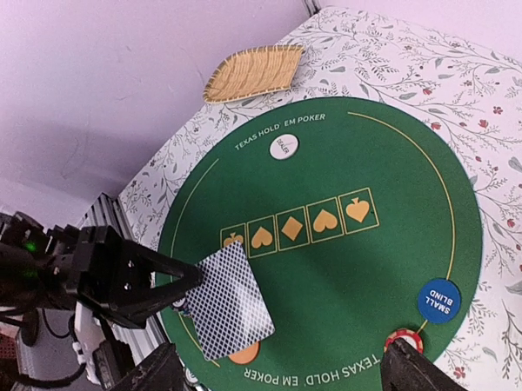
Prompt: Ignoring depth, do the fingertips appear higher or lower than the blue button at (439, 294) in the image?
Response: In the image, the fingertips appear lower than the blue button at (439, 294).

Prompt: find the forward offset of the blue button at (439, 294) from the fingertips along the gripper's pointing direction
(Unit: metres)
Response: Something like 0.148 m.

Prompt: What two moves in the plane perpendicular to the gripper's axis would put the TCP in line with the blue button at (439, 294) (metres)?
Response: You'd move 0.173 m to the right and 0.117 m down.

